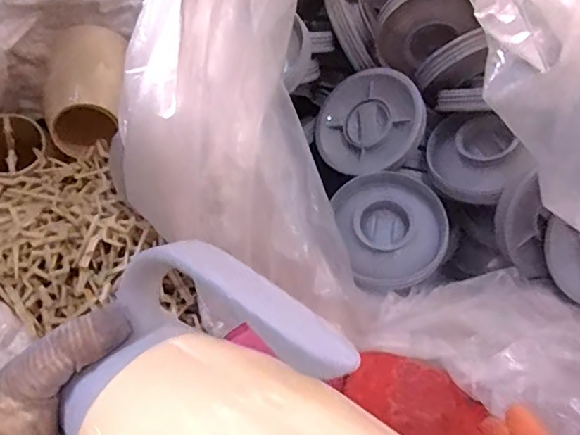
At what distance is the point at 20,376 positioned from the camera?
0.270 m

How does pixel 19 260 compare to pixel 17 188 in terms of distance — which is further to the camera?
pixel 17 188

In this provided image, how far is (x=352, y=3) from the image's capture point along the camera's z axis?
68.3 cm

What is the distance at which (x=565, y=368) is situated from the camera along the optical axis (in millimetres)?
444

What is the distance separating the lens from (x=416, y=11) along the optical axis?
0.640 metres

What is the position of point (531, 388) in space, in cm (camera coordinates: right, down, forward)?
(19.9, 14.1, 44.6)

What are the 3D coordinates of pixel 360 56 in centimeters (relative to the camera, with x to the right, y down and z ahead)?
(9.3, -21.0, 70.8)

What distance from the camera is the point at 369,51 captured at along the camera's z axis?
709mm

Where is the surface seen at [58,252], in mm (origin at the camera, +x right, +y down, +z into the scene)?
(-282, 42, 659)

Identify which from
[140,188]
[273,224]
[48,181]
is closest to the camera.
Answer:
[273,224]

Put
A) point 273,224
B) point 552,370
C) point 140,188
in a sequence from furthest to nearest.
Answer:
point 140,188, point 273,224, point 552,370

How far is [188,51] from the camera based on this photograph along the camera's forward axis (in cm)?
48.2

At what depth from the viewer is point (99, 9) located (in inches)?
32.74

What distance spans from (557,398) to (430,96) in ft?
1.181

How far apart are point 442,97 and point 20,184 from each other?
583 millimetres

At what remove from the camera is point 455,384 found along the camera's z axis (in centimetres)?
47.0

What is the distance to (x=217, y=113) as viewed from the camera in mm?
509

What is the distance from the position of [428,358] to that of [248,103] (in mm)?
289

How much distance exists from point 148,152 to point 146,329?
0.976 ft

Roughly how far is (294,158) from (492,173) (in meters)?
0.233

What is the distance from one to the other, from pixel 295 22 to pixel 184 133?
175 mm

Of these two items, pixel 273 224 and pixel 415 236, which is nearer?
pixel 273 224
